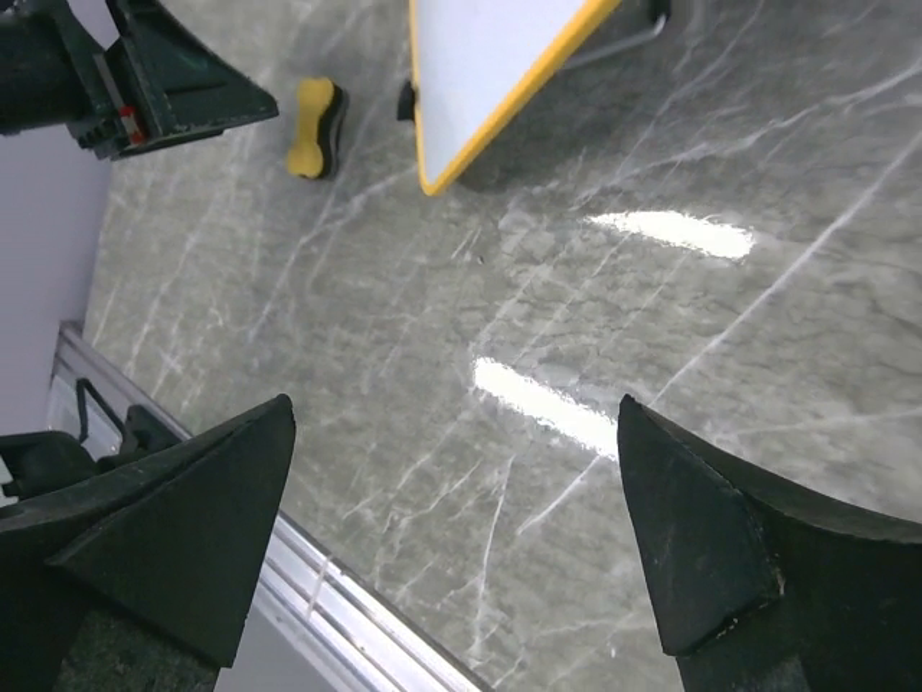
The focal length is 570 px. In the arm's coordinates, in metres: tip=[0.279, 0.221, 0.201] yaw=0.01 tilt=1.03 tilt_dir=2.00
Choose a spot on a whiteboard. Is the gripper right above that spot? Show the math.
Whiteboard: pixel (484, 54)
Going straight down, the gripper lands at: (662, 384)
Gap right in the image: about -0.048 m
Gap up in the image: about 0.149 m
Image right, in the arm's axes = (cos(yaw), sin(yaw)) = (cos(0.01), sin(0.01)) = (1.000, 0.010)
Image up, in the arm's axes = (-sin(yaw), cos(yaw)) = (-0.010, 1.000)
Move = gap right * image right + gap up * image up = -0.048 * (1.000, 0.010) + 0.149 * (-0.010, 1.000) = (-0.049, 0.149) m
Target = tip + move = (0.279, 0.221) + (-0.049, 0.149) = (0.230, 0.370) m
Length of the move = sqrt((-0.049)^2 + 0.149^2) = 0.157 m
Lined up (within 0.02 m)? 0.157 >= 0.02, so no
